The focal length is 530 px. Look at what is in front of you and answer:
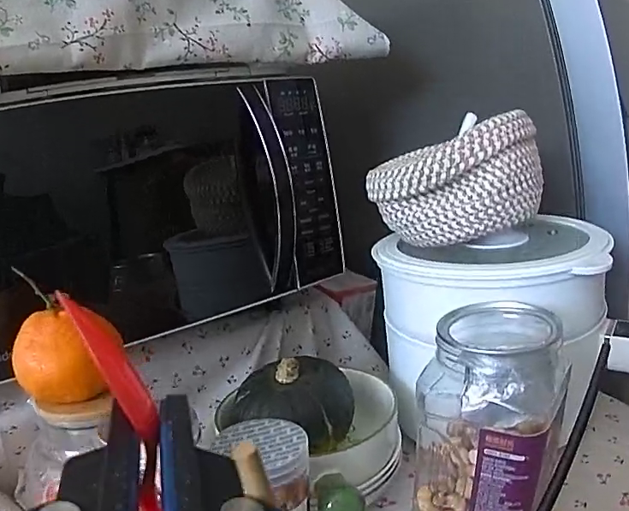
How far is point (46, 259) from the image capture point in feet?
1.366

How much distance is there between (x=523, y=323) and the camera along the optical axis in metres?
0.327

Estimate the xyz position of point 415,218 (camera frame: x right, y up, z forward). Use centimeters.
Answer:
(8.8, 3.1, 44.9)

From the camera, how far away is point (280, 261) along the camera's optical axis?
1.911 ft

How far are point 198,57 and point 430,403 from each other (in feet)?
1.236

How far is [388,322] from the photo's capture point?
18.80 inches

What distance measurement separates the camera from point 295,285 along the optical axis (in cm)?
59.9

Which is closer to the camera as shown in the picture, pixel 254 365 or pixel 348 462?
pixel 348 462

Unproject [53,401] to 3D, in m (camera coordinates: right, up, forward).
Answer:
(-0.180, -0.104, 0.328)

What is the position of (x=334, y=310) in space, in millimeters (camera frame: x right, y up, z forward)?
(27, -72, 703)

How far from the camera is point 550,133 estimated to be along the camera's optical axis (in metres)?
0.583

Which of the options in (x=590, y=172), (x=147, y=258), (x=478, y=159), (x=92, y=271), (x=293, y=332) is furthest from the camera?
(x=293, y=332)

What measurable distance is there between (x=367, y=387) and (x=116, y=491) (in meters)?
0.388

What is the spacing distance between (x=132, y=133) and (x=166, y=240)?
0.110m

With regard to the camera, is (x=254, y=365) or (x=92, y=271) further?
(x=254, y=365)

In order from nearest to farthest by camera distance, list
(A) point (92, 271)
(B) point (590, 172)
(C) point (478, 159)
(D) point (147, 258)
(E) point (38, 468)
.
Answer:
(E) point (38, 468) → (C) point (478, 159) → (A) point (92, 271) → (D) point (147, 258) → (B) point (590, 172)

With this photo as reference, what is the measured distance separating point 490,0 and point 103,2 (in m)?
0.462

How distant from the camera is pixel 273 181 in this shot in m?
0.568

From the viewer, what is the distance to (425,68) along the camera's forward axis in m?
0.693

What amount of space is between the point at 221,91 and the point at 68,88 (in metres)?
0.159

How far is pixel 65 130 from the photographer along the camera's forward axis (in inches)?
16.44

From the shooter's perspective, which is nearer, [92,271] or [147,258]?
[92,271]

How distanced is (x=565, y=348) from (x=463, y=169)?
162 millimetres
